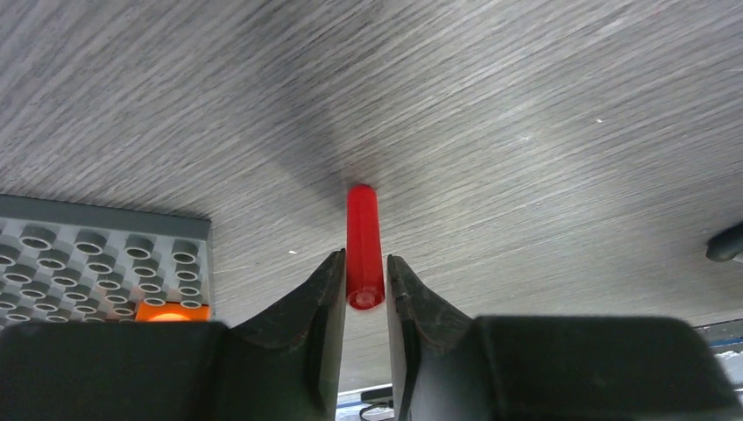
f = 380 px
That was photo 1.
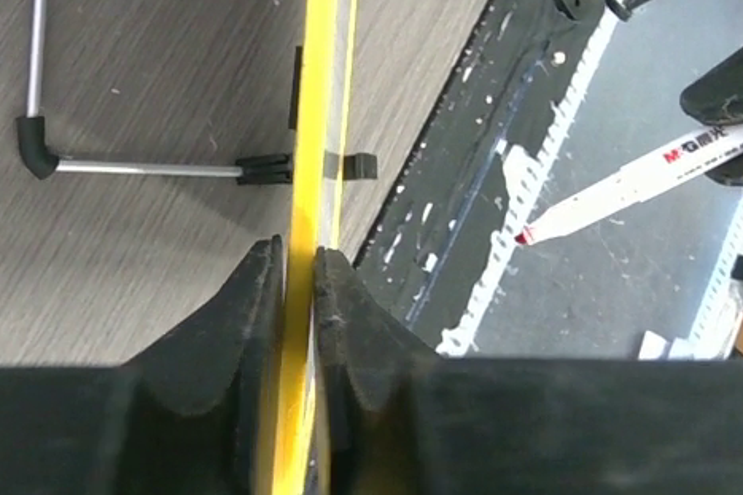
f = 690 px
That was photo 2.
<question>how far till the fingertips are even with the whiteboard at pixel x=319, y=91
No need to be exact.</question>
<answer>0.02 metres</answer>
